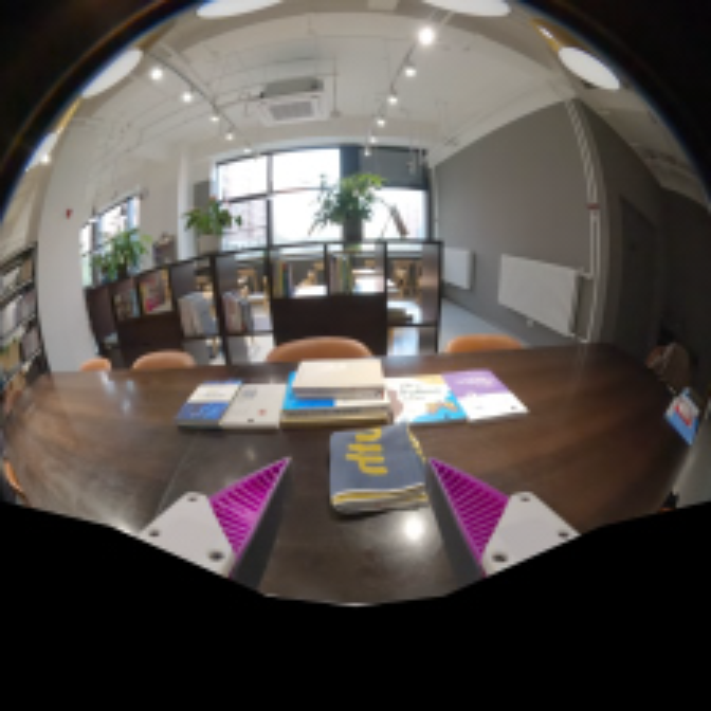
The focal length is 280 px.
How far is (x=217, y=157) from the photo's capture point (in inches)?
174.76

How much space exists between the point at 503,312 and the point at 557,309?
1.296 metres

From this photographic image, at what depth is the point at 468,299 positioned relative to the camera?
469.6 cm

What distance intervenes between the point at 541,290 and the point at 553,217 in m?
0.883

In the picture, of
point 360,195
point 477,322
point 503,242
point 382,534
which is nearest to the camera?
point 382,534

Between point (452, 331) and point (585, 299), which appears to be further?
point (452, 331)

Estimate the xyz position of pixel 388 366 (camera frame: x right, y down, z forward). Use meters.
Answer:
(0.113, 0.041, 0.958)

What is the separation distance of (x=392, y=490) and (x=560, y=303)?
2.857m

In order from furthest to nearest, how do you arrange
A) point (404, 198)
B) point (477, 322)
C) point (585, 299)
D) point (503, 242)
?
point (404, 198), point (477, 322), point (503, 242), point (585, 299)

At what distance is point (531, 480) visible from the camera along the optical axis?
43.6 centimetres

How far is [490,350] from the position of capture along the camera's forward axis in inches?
42.17

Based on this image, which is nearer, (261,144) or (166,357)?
(166,357)

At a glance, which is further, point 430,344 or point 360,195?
point 430,344

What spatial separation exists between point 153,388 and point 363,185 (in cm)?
158.8

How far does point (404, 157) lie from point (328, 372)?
20.804 ft

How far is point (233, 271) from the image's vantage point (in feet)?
6.330

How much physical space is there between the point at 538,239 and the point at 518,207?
57.6 centimetres

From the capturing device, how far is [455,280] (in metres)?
4.930

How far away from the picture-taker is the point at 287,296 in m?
1.714

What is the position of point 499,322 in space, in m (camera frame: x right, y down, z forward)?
(2.138, -0.483, 3.727)

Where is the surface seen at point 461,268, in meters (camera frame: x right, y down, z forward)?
(1.911, -1.562, 4.608)

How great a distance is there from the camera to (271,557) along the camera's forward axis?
1.087ft

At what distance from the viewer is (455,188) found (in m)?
4.333
